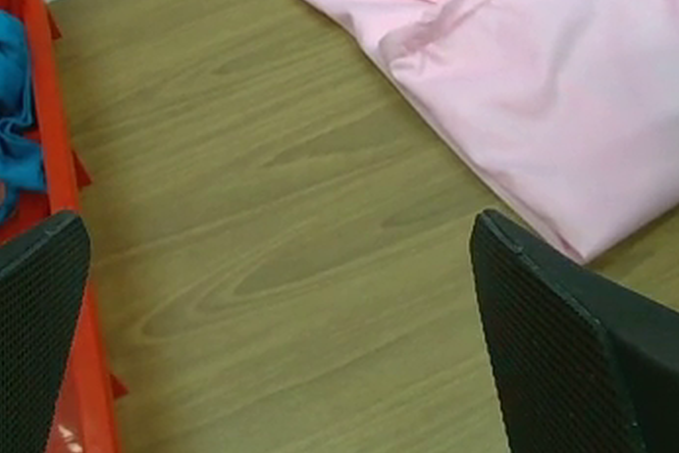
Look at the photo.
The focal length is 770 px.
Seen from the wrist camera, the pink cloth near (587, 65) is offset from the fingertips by 186 mm to the right.
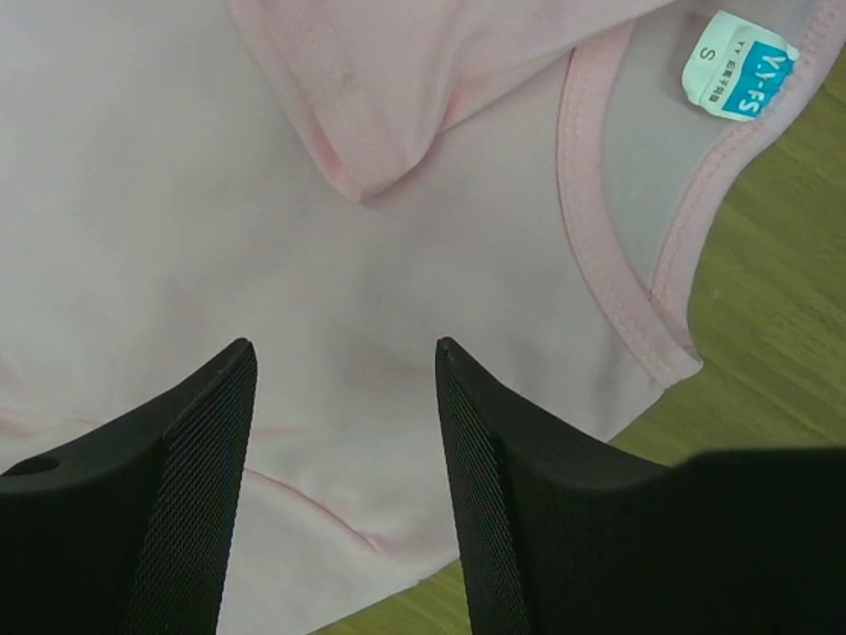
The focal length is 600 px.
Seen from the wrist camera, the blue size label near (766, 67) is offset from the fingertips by 122 mm to the right.
